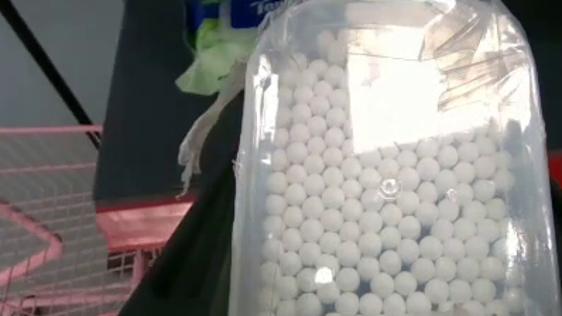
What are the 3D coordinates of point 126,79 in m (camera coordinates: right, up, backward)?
(-0.143, 0.073, -0.465)

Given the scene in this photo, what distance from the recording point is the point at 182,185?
0.38 m

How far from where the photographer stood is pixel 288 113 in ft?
0.37

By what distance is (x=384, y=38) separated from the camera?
112 mm

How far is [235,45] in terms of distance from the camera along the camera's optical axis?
40.8 centimetres

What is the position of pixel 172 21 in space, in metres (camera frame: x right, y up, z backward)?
(-0.112, 0.144, -0.521)

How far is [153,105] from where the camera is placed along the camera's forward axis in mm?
440

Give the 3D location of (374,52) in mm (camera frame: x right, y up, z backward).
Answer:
(23, 26, -112)

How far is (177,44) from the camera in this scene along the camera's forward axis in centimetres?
49.6

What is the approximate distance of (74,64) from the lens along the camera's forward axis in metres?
1.97

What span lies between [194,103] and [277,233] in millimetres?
347

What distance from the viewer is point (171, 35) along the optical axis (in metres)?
0.51

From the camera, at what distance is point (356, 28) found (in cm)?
11.4
